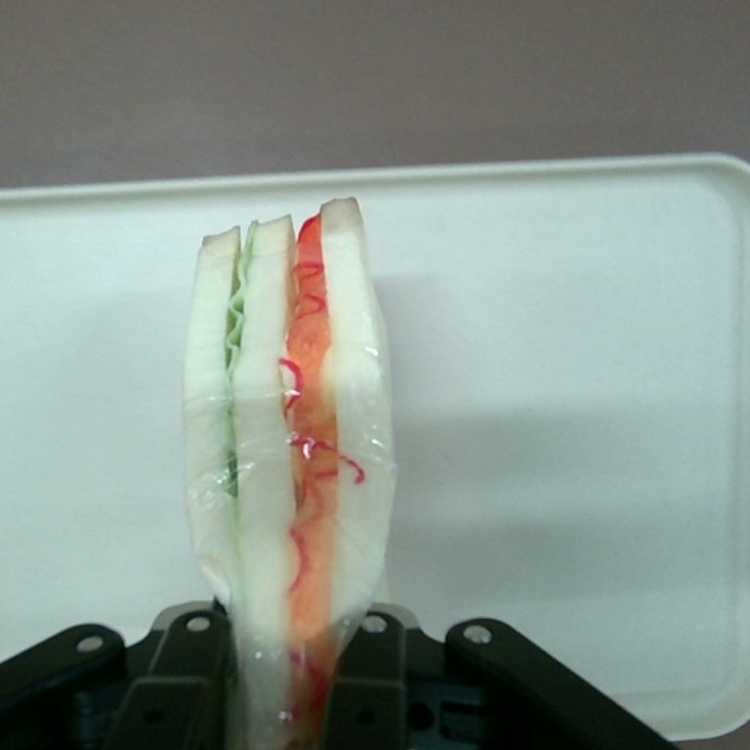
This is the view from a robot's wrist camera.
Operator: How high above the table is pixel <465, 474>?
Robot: Its height is 0 mm.
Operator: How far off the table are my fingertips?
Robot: The drop is 111 mm.
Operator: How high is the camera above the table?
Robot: The camera is at 268 mm.
